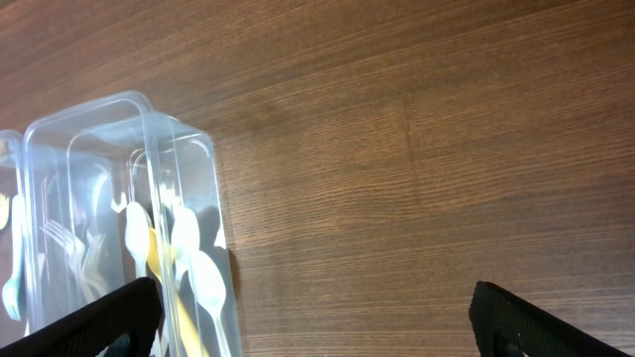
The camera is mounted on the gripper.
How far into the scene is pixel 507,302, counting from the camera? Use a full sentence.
The distance between the lens and pixel 507,302 is 7.7cm.
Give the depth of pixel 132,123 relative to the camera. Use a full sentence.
The z-distance from the camera to pixel 132,123 is 28.9cm.
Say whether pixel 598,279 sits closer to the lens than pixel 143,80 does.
yes
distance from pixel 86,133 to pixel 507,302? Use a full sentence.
Pixel 507,302 lies at a distance from pixel 86,133 of about 33.9cm.
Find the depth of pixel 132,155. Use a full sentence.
The distance between the camera and pixel 132,155 comes out to 35.4cm.
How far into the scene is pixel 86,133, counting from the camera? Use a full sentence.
Along the camera's viewing axis, pixel 86,133 is 29.0cm out.
